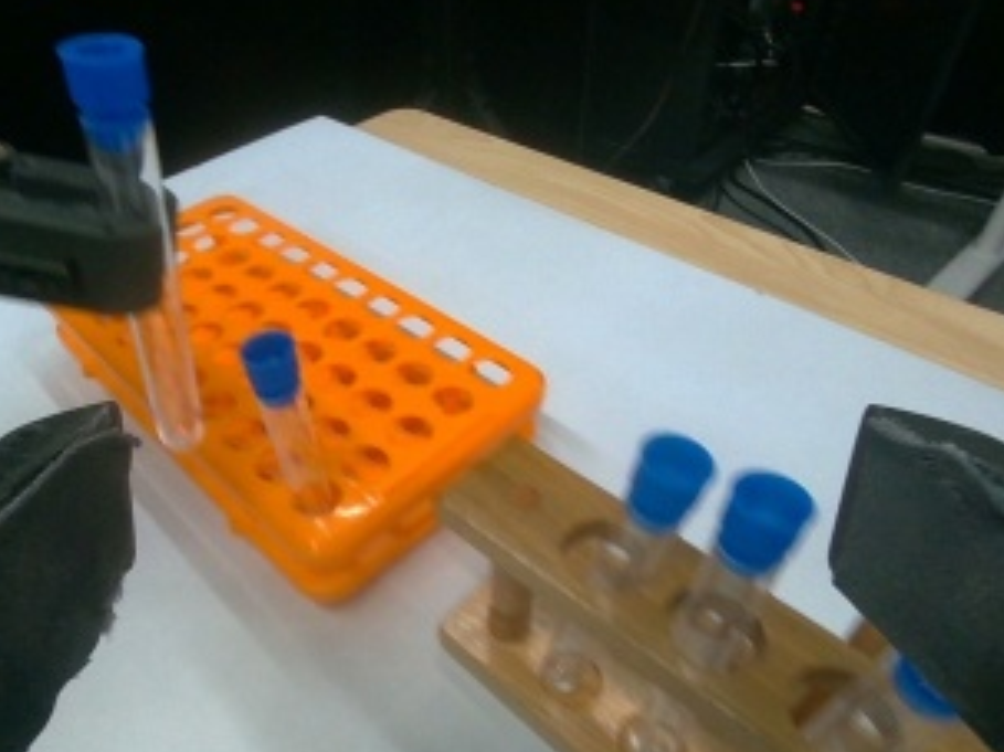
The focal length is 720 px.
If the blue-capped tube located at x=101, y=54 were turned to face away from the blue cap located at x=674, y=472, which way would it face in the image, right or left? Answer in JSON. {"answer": "left"}
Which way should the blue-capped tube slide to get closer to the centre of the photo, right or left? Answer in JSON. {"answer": "right"}
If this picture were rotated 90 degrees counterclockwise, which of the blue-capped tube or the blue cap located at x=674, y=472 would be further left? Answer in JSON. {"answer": "the blue-capped tube"}
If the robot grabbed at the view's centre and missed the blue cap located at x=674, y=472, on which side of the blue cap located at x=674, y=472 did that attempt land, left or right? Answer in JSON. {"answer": "left"}
